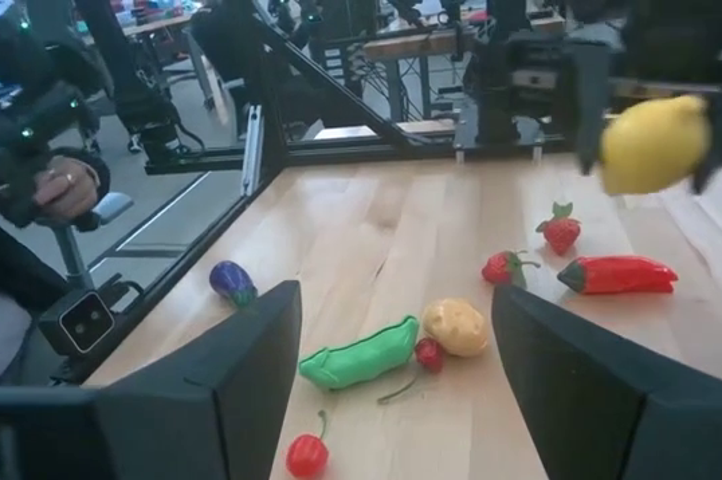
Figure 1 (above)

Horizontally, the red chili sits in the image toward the right.
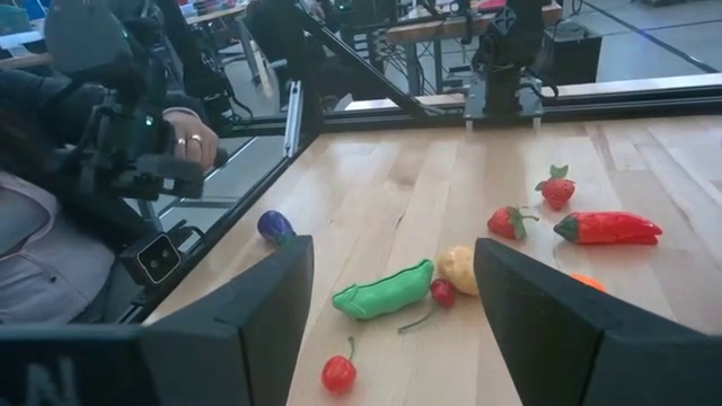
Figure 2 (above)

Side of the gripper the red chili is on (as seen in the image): right
